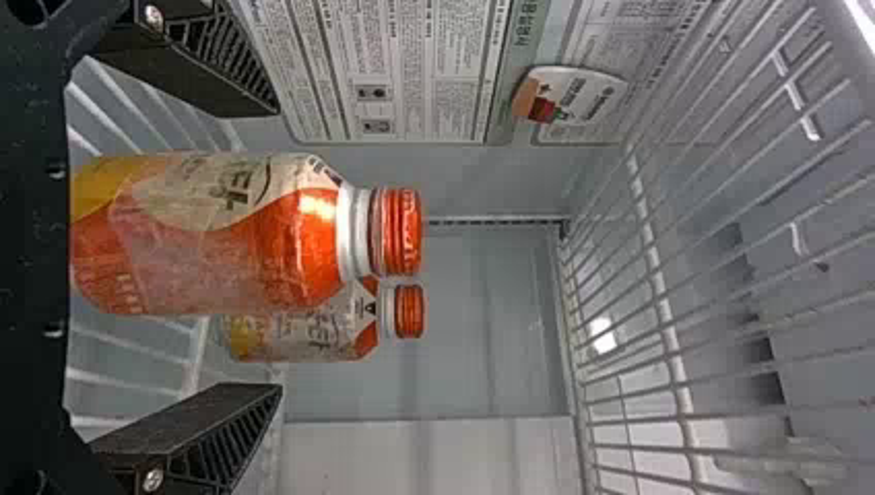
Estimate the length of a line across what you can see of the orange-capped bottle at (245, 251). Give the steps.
Actual size ≈ 6.0 cm
Endpoints: (245, 155), (245, 312)
Size in pixels = 312 − 155 = 157 px
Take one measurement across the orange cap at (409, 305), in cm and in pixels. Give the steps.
Actual size ≈ 3.4 cm
Endpoints: (409, 285), (409, 337)
Size in pixels = 337 − 285 = 52 px
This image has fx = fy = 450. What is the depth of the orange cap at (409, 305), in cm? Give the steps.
Distance = focal length × actual size / size in pixels = 450 × 3.4 / 52 = 29.4 cm
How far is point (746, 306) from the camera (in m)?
0.46
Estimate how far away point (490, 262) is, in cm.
47.8
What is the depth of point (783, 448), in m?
0.37
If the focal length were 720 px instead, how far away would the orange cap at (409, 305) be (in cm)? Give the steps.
Distance = focal length × actual size / size in pixels = 720 × 3.4 / 52 = 47.1 cm
